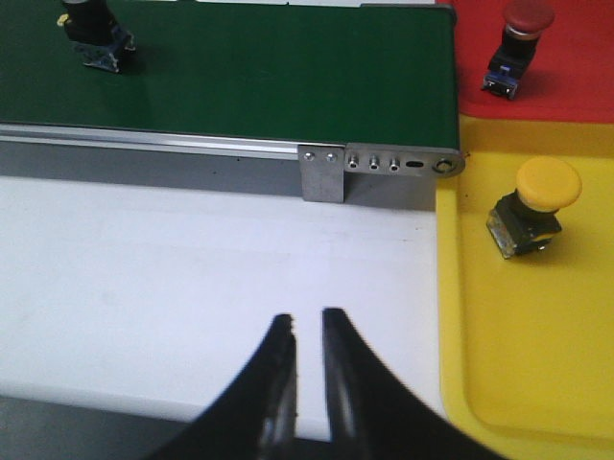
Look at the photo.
<question>If the red button at pixel <530, 16> gets towed away from the middle of the image, which side goes first, right or left?</question>
<answer>right</answer>
<question>Which way should the camera pan to bring the yellow tray at pixel <528, 320> to the middle of the frame: left or right?</question>
<answer>right</answer>
<question>Should an alarm that triggers when the yellow button at pixel <549, 184> is right of the gripper in the camera view stay silent?</question>
<answer>no</answer>
<question>If a wipe transition reveals the image starting from the left edge, is the gripper revealed before or after the yellow button at pixel <549, 184>?</question>
<answer>before</answer>
